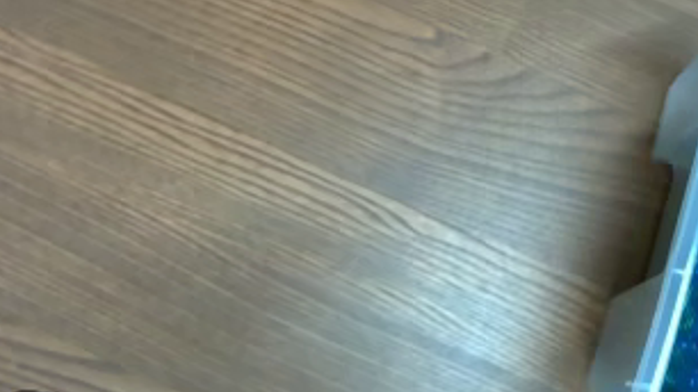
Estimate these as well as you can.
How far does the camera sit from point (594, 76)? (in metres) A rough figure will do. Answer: approximately 0.50 m
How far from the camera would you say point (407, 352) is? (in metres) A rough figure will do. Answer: approximately 0.46 m
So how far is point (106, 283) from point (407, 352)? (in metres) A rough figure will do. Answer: approximately 0.19 m
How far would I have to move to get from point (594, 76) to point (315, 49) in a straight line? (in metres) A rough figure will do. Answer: approximately 0.19 m
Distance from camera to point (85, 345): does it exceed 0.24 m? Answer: yes
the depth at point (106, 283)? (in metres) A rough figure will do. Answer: approximately 0.47 m
